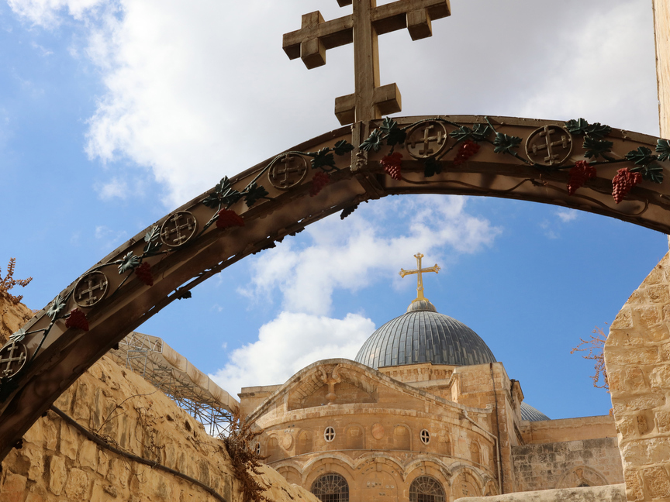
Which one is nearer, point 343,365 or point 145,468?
point 145,468

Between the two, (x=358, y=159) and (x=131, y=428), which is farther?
(x=131, y=428)

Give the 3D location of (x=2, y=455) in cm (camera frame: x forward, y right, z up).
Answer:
(258, -119, -73)

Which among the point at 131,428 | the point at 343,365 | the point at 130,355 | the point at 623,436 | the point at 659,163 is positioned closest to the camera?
the point at 659,163

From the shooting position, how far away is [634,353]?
648cm

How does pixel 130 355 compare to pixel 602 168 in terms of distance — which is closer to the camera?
pixel 602 168

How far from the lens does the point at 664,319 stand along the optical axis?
6.50 meters

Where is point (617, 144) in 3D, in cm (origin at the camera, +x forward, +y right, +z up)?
(224, 86, 32)

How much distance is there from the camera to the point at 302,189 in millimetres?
2517

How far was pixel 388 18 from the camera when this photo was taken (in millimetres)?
2910

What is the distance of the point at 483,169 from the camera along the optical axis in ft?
7.71

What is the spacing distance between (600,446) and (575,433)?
7297 mm

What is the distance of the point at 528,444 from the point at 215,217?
2730 cm

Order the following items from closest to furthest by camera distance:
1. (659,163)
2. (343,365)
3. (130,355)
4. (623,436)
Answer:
(659,163) → (623,436) → (130,355) → (343,365)

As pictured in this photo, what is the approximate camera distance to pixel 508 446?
929 inches

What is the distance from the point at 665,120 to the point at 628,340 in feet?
11.2

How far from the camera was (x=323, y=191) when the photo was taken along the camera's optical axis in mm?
2538

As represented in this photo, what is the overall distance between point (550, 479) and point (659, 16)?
19.0 m

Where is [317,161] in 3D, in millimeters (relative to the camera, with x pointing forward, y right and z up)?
(2493, -60, 306)

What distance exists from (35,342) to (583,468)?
22697mm

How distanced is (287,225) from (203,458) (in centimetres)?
319

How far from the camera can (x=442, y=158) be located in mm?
2373

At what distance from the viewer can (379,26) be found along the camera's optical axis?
116 inches
